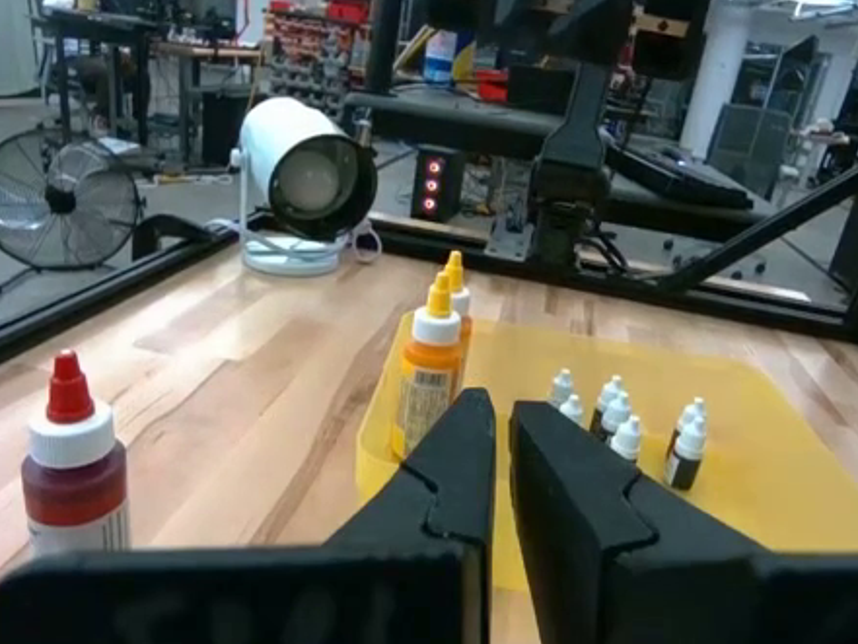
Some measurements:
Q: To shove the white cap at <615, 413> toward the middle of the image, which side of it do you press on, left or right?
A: right
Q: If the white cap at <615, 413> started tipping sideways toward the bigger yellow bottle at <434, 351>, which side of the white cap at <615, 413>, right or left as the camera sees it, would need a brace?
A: left
